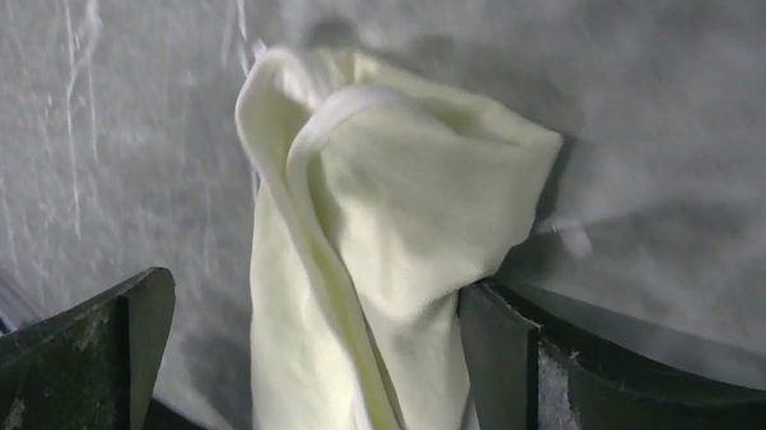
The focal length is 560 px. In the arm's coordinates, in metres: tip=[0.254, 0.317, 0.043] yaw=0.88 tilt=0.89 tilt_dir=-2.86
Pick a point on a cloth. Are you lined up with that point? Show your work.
Cloth: at (401, 167)
Where the gripper would land, going straight down: (352, 265)
Gap right in the image: about 0.014 m
Gap up in the image: about 0.033 m
Image right, in the arm's axes = (cos(yaw), sin(yaw)) = (cos(0.88), sin(0.88)) = (0.637, 0.771)
Image up, in the arm's axes = (-sin(yaw), cos(yaw)) = (-0.771, 0.637)
Move = gap right * image right + gap up * image up = 0.014 * (0.637, 0.771) + 0.033 * (-0.771, 0.637) = (-0.017, 0.032) m
New position = tip + move = (0.254, 0.317) + (-0.017, 0.032) = (0.237, 0.349) m
Distance to move = sqrt((-0.017)^2 + 0.032^2) = 0.036 m
Lined up (within 0.02 m)? 0.036 >= 0.02, so no
